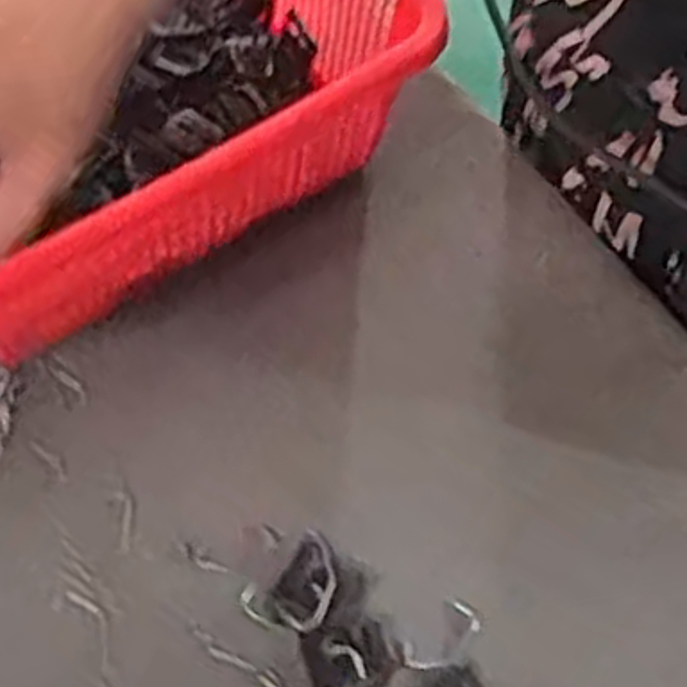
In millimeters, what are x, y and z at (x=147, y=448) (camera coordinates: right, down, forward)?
(-89, 47, 516)

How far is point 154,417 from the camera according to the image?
52.3 cm

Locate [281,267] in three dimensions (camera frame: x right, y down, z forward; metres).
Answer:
(-0.031, -0.038, 0.563)

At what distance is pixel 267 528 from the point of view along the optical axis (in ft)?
1.66

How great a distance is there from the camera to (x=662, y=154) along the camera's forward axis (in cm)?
47.2

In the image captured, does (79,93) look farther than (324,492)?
No

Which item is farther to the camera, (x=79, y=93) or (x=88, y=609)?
(x=88, y=609)

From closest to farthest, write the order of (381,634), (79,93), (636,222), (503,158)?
(79,93) → (381,634) → (636,222) → (503,158)

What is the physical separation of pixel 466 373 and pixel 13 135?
0.838ft

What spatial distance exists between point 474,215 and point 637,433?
0.13 meters

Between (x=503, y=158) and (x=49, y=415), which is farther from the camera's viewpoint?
(x=503, y=158)

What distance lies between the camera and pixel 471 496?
526mm

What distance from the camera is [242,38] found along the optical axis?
60.3cm

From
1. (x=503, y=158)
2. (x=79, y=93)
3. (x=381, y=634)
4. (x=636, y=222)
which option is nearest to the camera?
(x=79, y=93)

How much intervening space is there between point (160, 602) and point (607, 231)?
27.5 cm

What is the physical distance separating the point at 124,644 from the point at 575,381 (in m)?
0.24

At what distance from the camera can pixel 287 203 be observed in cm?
56.2

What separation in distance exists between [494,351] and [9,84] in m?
0.28

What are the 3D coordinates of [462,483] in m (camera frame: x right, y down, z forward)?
(0.054, 0.064, 0.528)

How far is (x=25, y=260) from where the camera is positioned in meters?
0.43

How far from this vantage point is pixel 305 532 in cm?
50.5

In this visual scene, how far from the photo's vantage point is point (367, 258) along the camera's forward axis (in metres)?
0.56

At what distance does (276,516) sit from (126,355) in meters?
0.11
